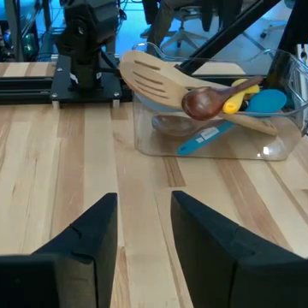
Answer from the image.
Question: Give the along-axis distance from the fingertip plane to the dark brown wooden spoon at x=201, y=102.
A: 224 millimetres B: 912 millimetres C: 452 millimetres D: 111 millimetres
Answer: A

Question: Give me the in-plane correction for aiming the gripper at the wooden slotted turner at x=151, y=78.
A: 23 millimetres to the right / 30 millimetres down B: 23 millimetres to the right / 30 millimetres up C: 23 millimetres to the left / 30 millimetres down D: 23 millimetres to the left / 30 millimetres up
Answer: B

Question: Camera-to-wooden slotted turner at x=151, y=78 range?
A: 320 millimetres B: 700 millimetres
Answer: A

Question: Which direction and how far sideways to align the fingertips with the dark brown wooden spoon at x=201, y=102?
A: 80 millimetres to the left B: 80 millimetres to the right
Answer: B

